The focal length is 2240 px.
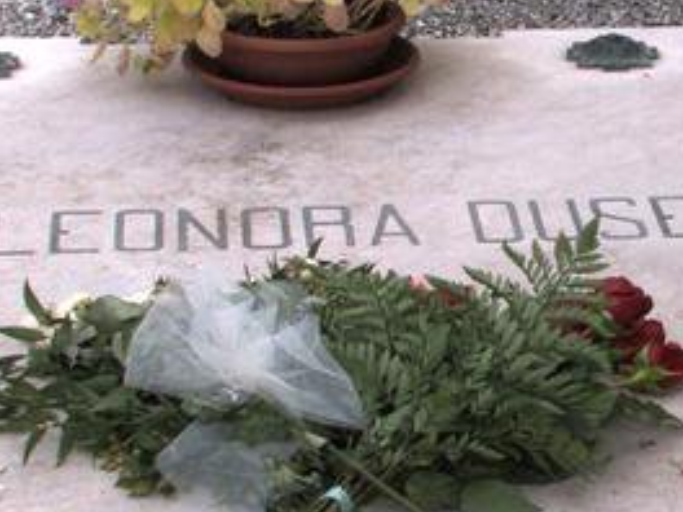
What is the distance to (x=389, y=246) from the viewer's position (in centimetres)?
424

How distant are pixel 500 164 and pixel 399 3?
18.1 inches

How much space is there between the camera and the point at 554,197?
14.7 feet

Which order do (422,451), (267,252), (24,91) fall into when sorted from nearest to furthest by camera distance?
(422,451) < (267,252) < (24,91)

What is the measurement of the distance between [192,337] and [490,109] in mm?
1620

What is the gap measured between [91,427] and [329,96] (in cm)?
154

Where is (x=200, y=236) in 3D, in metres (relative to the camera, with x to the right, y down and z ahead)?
(-0.27, -0.04, 4.29)

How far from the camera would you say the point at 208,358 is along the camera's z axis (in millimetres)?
3450

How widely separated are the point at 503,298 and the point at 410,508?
542 mm

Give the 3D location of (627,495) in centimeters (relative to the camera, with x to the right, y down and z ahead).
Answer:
(43, 36, 339)

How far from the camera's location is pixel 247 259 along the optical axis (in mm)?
4172

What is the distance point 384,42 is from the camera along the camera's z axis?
4939mm

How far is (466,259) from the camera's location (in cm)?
416

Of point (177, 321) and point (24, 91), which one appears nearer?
point (177, 321)

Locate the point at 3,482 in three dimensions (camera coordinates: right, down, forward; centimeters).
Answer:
(-51, 34, 344)

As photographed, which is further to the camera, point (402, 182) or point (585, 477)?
point (402, 182)

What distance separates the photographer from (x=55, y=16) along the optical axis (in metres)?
7.02

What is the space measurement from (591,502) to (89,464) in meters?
0.77

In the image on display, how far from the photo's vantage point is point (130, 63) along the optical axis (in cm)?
519

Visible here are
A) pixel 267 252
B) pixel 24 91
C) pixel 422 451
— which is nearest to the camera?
pixel 422 451

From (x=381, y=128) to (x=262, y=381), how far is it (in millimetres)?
1524

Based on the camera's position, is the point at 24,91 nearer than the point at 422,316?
No

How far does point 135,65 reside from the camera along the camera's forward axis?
5.16m
